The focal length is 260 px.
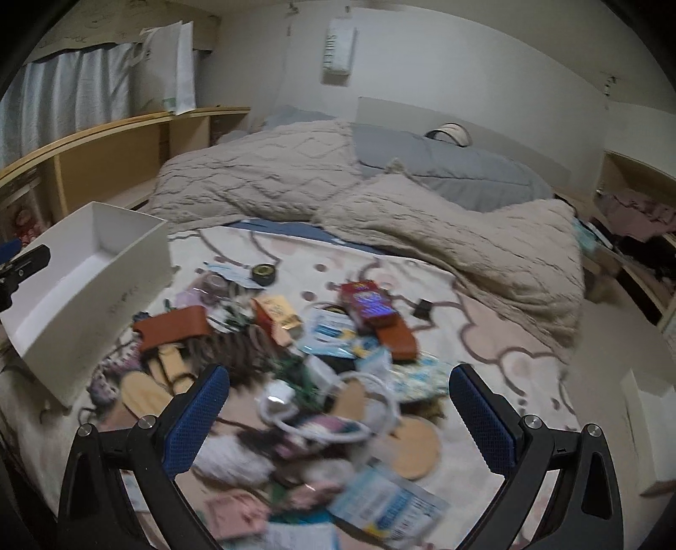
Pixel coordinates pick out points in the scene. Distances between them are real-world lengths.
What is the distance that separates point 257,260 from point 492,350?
0.448 metres

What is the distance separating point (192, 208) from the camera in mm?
531

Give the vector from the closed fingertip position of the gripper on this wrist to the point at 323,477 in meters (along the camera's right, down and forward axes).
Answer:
(-0.014, 0.107, 0.035)

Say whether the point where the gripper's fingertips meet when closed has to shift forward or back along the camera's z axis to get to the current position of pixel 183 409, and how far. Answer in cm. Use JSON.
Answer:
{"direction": "back", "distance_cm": 5.9}

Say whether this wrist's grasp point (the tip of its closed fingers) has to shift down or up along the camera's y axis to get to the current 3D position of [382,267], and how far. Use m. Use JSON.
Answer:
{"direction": "up", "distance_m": 0.083}

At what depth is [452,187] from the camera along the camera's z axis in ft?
2.539

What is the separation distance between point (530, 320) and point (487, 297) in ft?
0.336

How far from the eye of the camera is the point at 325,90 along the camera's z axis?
94.9 cm

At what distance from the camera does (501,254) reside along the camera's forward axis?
1.497ft

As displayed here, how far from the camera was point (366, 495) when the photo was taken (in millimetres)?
164

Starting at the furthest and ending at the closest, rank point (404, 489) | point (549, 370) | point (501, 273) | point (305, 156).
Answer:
point (305, 156) > point (501, 273) > point (549, 370) > point (404, 489)

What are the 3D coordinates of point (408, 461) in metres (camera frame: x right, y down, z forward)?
(0.066, 0.163, 0.207)

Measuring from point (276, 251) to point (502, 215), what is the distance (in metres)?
0.607

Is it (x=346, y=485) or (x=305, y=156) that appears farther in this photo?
(x=305, y=156)

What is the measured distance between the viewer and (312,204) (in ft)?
2.200

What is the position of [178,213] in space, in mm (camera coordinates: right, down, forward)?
(-384, -186, 515)

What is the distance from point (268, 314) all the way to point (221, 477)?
185 mm

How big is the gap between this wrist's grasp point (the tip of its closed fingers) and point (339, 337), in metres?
0.191

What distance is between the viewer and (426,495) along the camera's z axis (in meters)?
0.163

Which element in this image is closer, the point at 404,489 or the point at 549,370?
the point at 404,489

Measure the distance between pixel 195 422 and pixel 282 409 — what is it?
0.176 meters

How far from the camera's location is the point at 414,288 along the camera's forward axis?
17.84 inches

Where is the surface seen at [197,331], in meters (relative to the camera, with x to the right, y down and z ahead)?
(-0.175, 0.049, 0.284)

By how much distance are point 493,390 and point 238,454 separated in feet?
1.042

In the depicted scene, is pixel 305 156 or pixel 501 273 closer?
pixel 501 273

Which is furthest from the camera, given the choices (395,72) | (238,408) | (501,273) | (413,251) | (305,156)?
(395,72)

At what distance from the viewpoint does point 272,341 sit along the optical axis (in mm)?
291
